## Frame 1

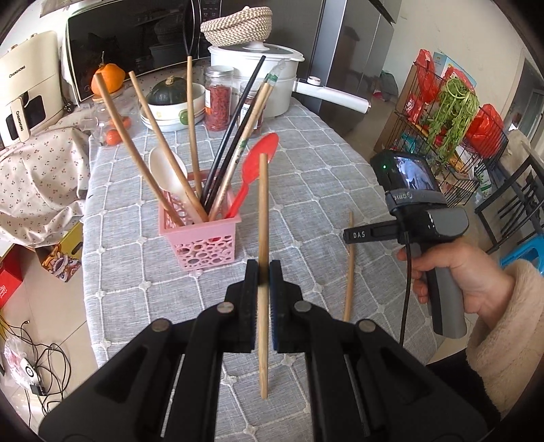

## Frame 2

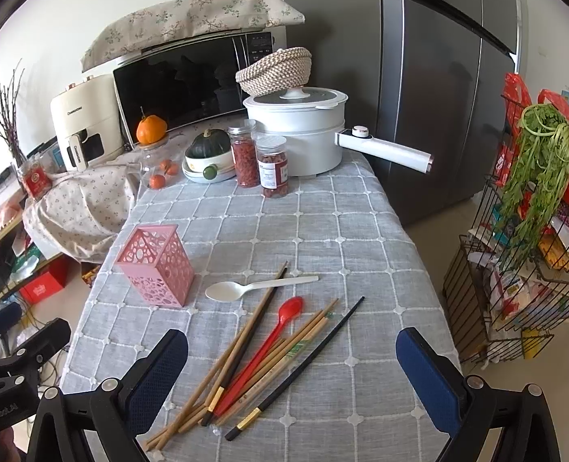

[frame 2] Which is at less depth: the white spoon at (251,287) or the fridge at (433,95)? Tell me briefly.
The white spoon, it seems.
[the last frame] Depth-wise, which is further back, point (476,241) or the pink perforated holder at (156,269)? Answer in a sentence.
Point (476,241) sits farther back.
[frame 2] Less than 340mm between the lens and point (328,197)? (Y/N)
N.
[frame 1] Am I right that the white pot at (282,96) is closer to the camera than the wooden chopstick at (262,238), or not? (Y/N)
N.
